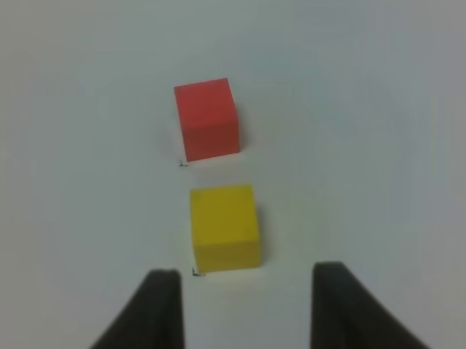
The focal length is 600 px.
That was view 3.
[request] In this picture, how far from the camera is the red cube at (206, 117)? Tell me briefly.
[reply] Depth: 41.3 centimeters.
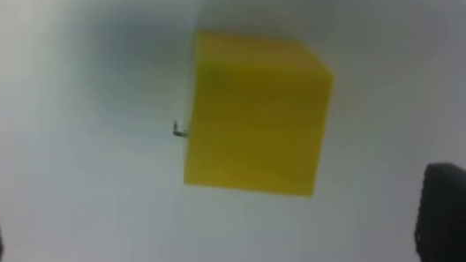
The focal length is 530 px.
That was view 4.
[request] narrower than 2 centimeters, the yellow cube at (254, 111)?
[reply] no
